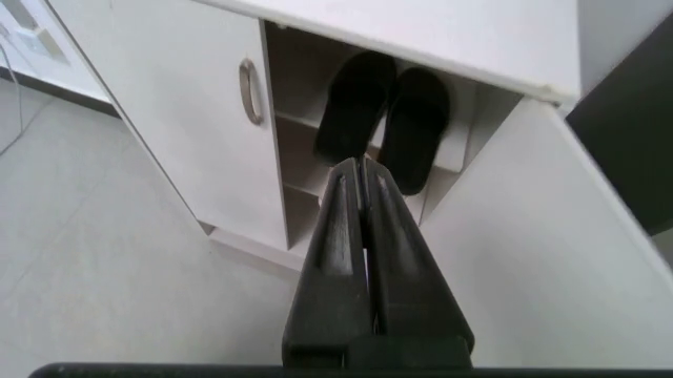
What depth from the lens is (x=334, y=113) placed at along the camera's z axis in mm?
536

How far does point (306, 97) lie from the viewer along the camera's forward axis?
579mm

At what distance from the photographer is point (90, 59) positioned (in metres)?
0.468

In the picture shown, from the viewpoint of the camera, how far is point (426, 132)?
508 millimetres

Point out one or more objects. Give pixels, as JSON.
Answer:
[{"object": "swung-out white cabinet door", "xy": [526, 252]}]

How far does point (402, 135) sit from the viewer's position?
50.7 cm

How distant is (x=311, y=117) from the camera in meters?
0.555

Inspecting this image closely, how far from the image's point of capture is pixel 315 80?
591 millimetres
